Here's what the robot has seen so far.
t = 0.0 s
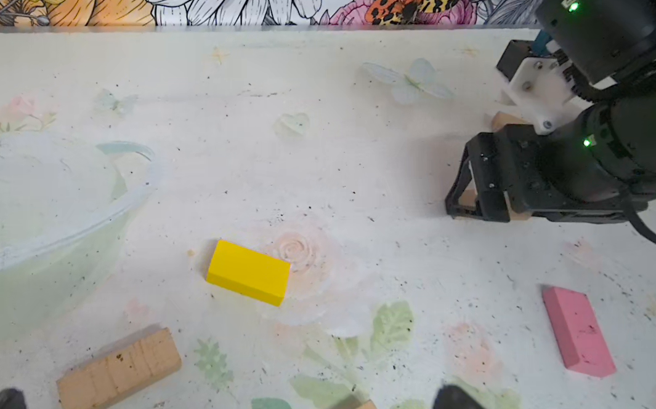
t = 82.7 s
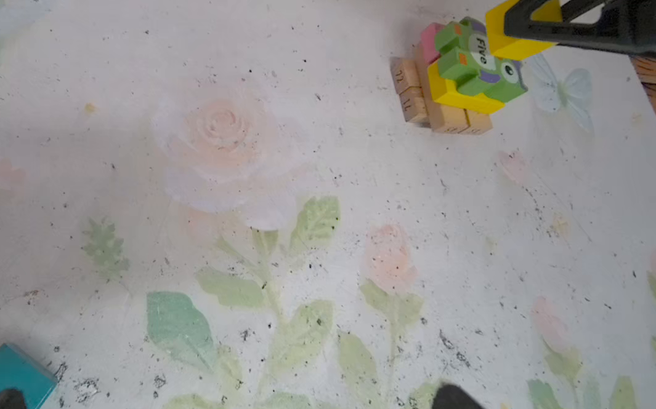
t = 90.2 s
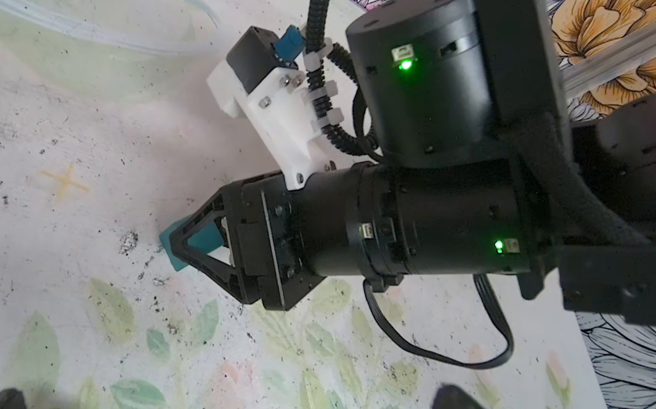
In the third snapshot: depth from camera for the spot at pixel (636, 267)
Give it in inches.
6.4
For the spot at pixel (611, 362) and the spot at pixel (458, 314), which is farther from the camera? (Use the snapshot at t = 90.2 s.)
spot at pixel (611, 362)
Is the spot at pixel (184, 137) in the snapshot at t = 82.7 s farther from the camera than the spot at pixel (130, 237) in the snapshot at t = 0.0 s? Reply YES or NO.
NO
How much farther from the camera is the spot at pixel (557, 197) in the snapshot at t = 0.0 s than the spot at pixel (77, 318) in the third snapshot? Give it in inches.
4.6
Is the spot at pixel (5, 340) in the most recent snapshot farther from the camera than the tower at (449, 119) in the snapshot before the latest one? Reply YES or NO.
NO
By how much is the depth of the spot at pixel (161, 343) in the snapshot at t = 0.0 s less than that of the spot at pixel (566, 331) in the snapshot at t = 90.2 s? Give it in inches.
18.4
